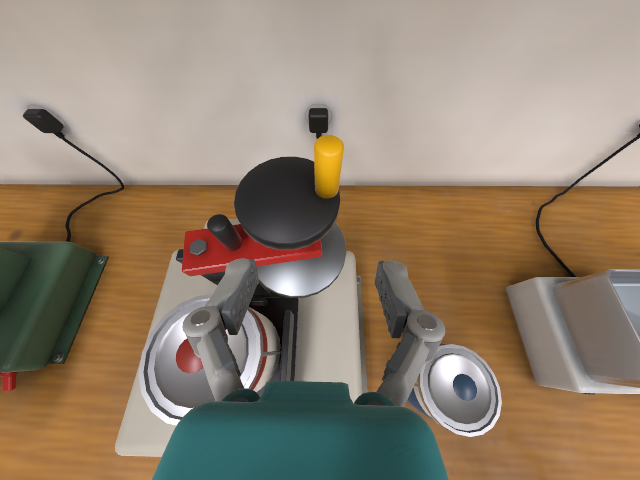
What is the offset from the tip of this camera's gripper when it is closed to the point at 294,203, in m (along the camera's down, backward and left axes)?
(-0.042, -0.035, 0.015)

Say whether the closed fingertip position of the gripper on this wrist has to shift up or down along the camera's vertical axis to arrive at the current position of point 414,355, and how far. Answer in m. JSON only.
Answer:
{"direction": "down", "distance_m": 0.019}

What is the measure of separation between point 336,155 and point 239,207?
0.07m

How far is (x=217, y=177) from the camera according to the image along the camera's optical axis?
600 millimetres

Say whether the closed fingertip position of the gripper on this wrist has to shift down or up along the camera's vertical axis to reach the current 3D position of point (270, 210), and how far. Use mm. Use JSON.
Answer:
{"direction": "up", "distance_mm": 37}

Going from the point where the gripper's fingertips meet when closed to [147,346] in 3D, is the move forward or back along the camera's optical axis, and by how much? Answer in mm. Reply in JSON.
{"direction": "forward", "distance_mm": 95}

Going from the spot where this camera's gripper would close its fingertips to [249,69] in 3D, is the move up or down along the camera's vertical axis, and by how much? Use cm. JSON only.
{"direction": "up", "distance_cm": 28.5}

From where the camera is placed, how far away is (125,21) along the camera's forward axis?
31.3 centimetres

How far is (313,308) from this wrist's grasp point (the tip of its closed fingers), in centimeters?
27.6

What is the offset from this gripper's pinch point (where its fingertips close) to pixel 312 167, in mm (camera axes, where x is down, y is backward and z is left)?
(-70, -48, 3)

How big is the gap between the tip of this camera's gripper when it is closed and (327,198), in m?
0.06

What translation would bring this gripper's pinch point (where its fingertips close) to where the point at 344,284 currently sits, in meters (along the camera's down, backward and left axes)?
(0.057, -0.275, -0.043)

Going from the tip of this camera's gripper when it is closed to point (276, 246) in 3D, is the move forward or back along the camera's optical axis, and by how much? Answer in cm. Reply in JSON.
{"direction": "forward", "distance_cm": 2.8}

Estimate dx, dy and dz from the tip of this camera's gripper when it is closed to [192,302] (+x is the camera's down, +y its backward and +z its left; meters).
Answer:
(0.044, -0.113, 0.125)

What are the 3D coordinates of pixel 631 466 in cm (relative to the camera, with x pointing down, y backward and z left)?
(36.5, -37.5, -50.1)

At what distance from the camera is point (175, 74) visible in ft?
1.22

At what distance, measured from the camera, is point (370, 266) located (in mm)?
521

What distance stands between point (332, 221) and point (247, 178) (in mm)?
67

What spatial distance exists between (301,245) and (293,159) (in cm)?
6.6

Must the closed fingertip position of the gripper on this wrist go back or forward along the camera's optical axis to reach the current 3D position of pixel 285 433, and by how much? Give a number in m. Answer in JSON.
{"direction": "back", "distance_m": 0.072}
